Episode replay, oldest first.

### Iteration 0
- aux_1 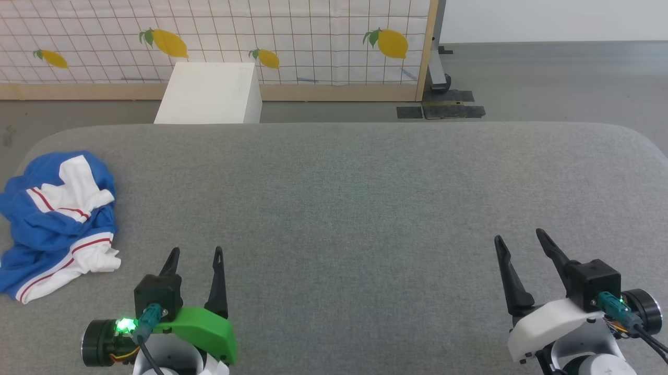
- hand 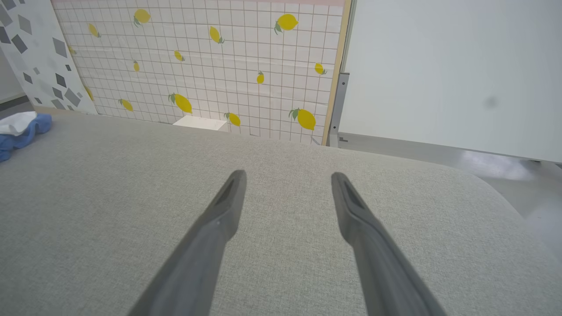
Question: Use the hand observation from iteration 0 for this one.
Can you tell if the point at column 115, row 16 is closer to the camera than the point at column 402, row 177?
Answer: No


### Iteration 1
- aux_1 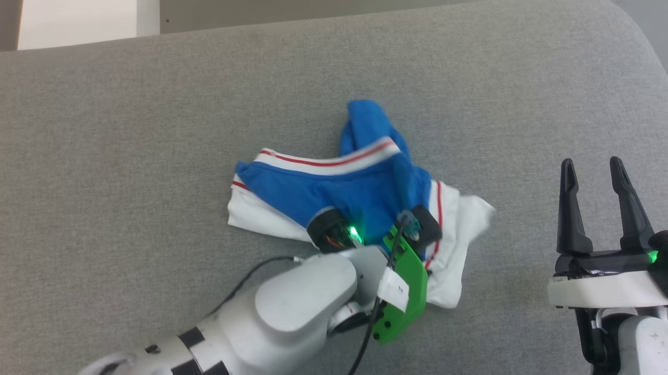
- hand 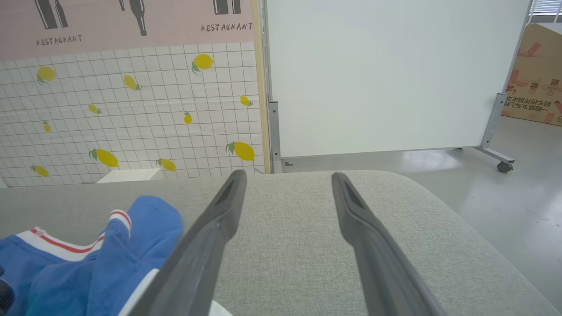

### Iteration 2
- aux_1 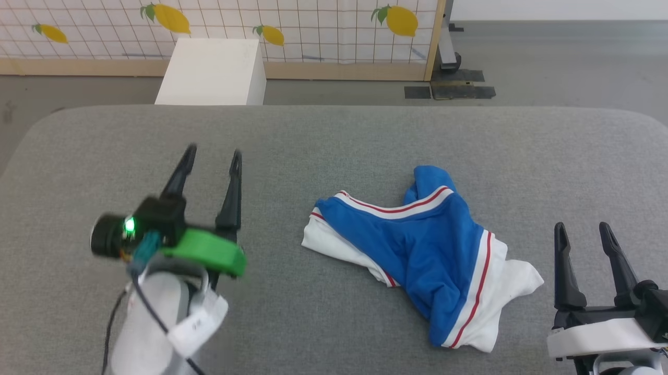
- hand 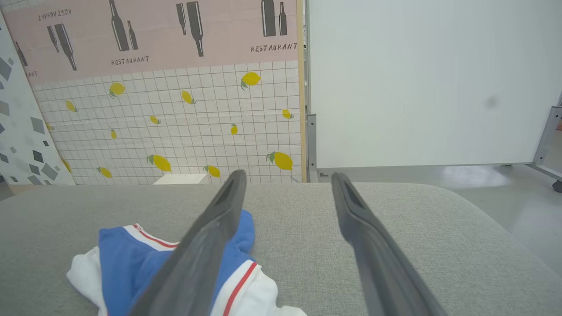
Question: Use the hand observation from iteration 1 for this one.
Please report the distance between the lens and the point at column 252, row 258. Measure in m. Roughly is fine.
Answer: The distance between the camera and the point at column 252, row 258 comes out to 0.24 metres.

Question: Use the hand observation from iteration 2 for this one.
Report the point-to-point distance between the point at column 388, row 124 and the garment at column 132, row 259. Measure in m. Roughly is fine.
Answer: The point at column 388, row 124 and the garment at column 132, row 259 are 1.08 metres apart.

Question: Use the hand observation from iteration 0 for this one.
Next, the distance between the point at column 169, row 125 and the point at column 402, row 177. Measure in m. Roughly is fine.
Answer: The direct distance between the point at column 169, row 125 and the point at column 402, row 177 works out to 0.50 metres.

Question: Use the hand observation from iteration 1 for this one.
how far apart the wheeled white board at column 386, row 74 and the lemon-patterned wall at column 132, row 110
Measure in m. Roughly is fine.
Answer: Taking depth into account, the wheeled white board at column 386, row 74 and the lemon-patterned wall at column 132, row 110 are 1.08 metres apart.

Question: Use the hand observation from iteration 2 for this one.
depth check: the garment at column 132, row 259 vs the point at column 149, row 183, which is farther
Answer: Of the pair the garment at column 132, row 259 and the point at column 149, row 183, the one farther out is the point at column 149, row 183.

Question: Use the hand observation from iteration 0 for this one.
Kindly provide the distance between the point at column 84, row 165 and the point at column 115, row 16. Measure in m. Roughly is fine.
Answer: A string stretched from the point at column 84, row 165 to the point at column 115, row 16 would measure 0.87 metres.

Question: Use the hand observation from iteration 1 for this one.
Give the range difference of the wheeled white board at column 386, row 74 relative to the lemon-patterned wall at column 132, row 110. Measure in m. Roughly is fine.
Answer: Measured from the camera, the wheeled white board at column 386, row 74 sits behind the lemon-patterned wall at column 132, row 110 by 0.15 metres.

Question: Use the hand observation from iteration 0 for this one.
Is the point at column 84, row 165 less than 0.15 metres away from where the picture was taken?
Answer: No

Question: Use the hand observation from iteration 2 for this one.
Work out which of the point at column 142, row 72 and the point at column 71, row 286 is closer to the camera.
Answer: Looking at the point at column 142, row 72 and the point at column 71, row 286, the camera sits closer to the point at column 71, row 286.

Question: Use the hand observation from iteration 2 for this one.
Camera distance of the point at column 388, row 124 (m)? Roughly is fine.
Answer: The depth of the point at column 388, row 124 is 1.03 metres.

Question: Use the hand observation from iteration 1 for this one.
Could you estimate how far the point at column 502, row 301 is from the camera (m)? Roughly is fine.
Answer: The point at column 502, row 301 appears at a camera distance of 0.19 metres.

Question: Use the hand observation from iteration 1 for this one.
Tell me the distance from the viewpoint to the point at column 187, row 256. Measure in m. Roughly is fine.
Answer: The z-distance from the camera to the point at column 187, row 256 is 0.06 metres.

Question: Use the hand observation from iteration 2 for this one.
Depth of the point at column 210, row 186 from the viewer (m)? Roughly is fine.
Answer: The z-distance from the camera to the point at column 210, row 186 is 0.48 metres.

